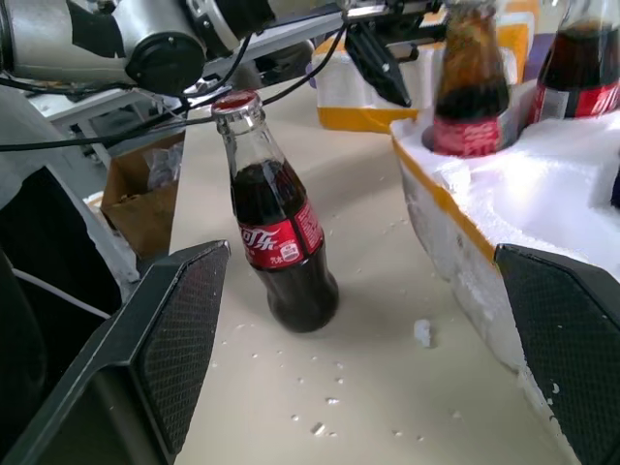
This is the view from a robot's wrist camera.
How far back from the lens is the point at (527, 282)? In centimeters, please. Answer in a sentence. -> Relative to the camera, the point at (527, 282) sits at a depth of 8.6 cm.
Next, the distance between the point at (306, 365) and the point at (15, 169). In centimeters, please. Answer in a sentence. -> As the crow flies, the point at (306, 365) to the point at (15, 169) is 69.4 cm.
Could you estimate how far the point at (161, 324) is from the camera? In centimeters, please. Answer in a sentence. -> The distance from the camera to the point at (161, 324) is 6.2 cm.
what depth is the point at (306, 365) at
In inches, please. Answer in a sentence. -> The point at (306, 365) lies at roughly 10.8 in from the camera.
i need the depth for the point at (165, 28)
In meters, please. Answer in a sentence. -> The point at (165, 28) lies at roughly 0.272 m from the camera.
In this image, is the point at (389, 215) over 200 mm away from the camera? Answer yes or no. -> Yes.
